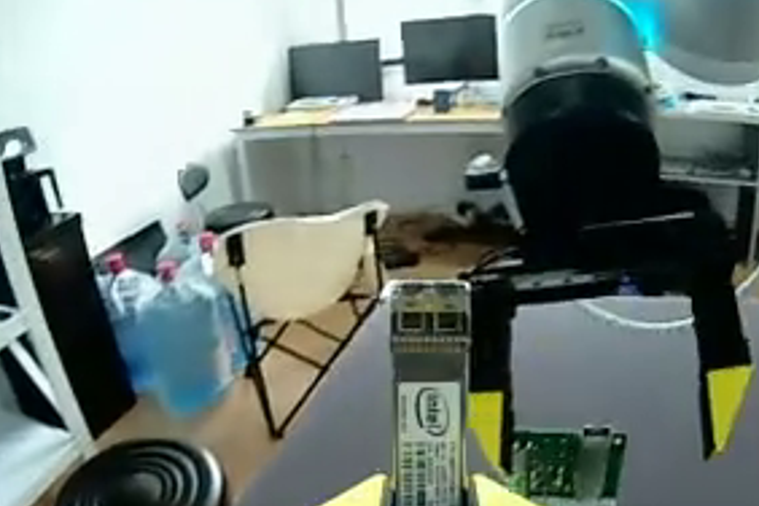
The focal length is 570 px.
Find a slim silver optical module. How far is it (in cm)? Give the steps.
Pixel: (429, 453)
Edge pixels: (394, 426), (464, 426)
Span in the image = 464 - 394 = 70 px
Real span ≈ 1.3 cm
Depth = focal length * real span / span in the image = 570 * 1.3 / 70 = 10.6 cm
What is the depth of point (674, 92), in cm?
251.9
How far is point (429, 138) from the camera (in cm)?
307.6
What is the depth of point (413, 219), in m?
3.31
